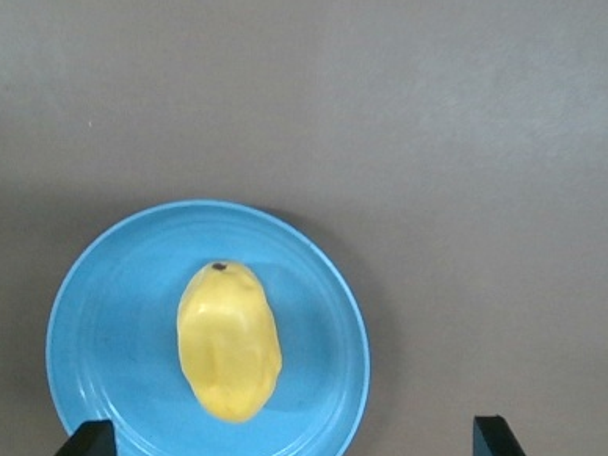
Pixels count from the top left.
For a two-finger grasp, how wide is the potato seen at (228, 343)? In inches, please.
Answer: Around 2.1 inches, I'd say.
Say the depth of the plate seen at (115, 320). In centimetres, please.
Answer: I'd estimate 38.2 centimetres.
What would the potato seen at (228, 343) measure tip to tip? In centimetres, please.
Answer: About 8.8 centimetres, I think.
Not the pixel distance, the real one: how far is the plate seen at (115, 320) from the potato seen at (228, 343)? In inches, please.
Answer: 4.1 inches
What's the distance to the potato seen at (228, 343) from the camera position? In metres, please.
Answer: Its depth is about 0.319 metres.
